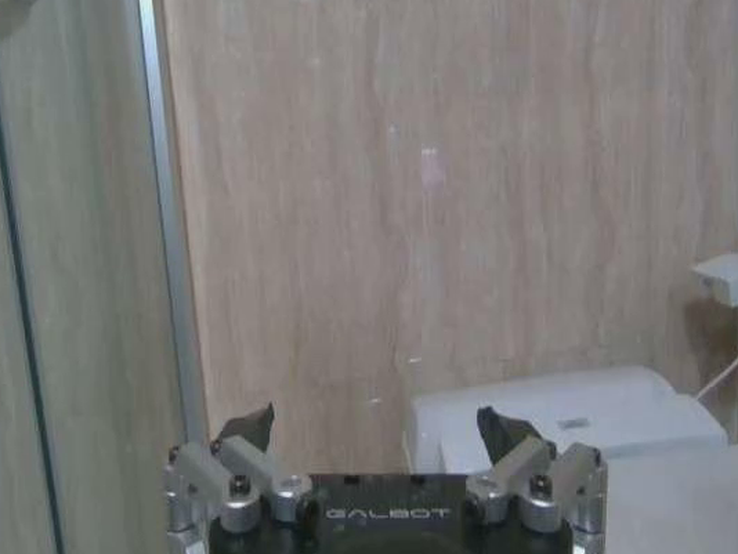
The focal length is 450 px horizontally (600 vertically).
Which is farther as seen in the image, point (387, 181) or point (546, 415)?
point (387, 181)

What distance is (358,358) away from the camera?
85.8cm

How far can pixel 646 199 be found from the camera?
0.873m

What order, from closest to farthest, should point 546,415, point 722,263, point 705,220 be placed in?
point 546,415 → point 722,263 → point 705,220

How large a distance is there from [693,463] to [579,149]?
0.458 meters

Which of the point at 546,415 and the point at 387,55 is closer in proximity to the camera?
the point at 546,415

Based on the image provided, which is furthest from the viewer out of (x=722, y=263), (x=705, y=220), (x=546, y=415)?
(x=705, y=220)

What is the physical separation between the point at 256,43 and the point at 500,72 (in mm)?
448

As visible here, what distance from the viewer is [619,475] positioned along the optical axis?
1.850 ft

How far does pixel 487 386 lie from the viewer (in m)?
0.881

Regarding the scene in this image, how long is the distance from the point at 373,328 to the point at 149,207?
0.429m

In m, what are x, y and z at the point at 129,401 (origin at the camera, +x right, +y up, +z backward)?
(-0.393, -0.153, -0.719)

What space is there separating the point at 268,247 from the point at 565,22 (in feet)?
2.072

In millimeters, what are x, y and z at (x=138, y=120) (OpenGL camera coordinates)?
(-389, 197, -747)

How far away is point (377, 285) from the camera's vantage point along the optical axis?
2.781 ft

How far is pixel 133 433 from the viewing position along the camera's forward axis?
2.400 feet

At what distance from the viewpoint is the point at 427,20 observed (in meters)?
0.814

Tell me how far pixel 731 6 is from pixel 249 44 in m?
0.915

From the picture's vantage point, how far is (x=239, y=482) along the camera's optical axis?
137mm

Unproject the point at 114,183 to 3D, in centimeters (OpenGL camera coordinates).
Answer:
(-40.4, 11.1, -70.0)

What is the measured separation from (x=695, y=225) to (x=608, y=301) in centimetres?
20.4

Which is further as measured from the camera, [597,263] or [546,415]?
[597,263]

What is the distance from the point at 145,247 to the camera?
30.20 inches
